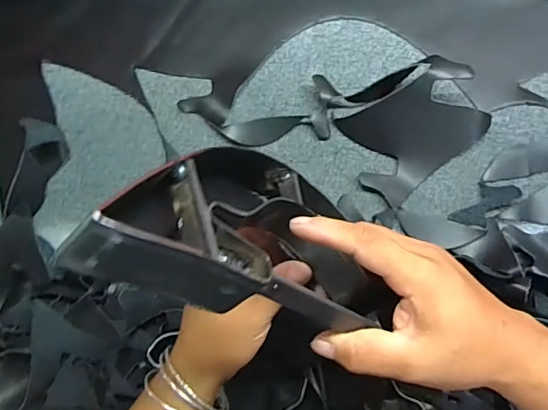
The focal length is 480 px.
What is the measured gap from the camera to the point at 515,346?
272 millimetres

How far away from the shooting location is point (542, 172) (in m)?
0.481

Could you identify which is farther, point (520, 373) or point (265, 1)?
point (265, 1)

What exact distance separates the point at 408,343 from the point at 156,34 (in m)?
0.437

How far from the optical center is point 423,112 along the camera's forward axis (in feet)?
1.543

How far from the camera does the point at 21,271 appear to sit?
505 mm

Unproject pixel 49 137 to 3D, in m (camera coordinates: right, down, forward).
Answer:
(-0.233, -0.070, 0.502)

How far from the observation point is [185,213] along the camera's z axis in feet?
0.749

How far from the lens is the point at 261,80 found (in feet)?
1.721

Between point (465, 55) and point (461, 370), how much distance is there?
1.183 feet

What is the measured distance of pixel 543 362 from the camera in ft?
0.893

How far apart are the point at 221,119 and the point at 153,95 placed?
8.3cm

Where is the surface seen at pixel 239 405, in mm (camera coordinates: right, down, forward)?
(-32, 190, 455)

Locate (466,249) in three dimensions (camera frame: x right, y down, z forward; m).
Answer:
(0.184, 0.043, 0.461)

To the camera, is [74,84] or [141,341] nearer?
[141,341]

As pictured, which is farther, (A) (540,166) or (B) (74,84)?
(B) (74,84)

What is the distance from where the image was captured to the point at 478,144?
0.490 m

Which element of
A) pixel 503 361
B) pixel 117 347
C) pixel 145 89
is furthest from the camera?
pixel 145 89

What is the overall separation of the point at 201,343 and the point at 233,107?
0.273 meters

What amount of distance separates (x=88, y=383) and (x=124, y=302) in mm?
82

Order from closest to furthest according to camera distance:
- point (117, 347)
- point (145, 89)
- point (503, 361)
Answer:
point (503, 361), point (117, 347), point (145, 89)

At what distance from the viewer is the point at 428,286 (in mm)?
267

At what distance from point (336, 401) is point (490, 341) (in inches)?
9.25
